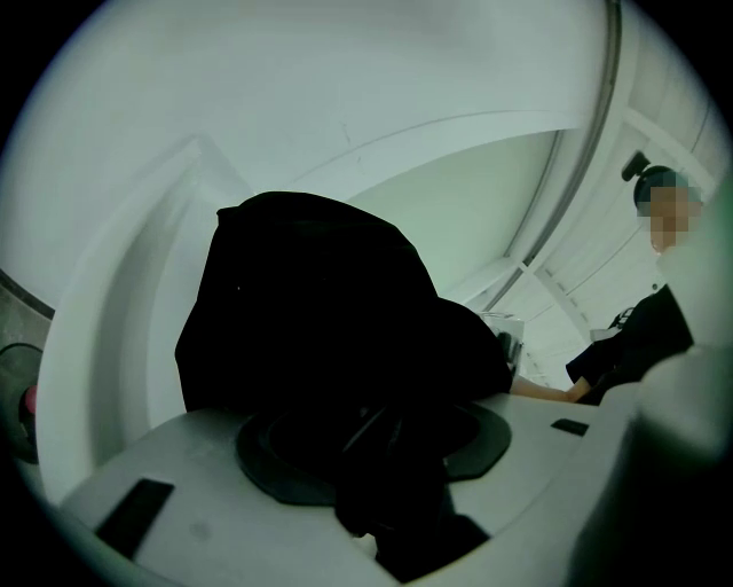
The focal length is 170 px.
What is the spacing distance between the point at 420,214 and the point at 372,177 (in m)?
0.424

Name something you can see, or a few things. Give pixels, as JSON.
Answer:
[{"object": "bag", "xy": [308, 310]}]

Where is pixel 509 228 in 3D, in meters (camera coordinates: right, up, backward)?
(1.300, 0.586, -1.283)

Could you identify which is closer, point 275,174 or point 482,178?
point 275,174

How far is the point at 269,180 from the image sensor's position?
0.837 ft

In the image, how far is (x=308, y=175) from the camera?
0.926 feet

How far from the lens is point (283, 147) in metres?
0.223

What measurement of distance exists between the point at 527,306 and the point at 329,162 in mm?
3061

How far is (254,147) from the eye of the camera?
20.1 centimetres

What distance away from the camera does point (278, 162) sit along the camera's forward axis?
23.9 cm

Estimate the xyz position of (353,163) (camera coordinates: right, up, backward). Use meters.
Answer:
(-0.029, 0.258, -0.299)

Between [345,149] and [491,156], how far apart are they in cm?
77.1

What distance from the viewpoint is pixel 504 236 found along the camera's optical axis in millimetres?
1375

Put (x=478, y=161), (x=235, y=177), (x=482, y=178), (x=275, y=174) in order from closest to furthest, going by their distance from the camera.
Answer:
1. (x=235, y=177)
2. (x=275, y=174)
3. (x=478, y=161)
4. (x=482, y=178)

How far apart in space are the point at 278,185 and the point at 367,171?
0.593ft

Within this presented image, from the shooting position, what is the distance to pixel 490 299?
8.975ft

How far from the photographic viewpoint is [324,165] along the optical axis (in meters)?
0.280

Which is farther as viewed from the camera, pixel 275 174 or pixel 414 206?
pixel 414 206
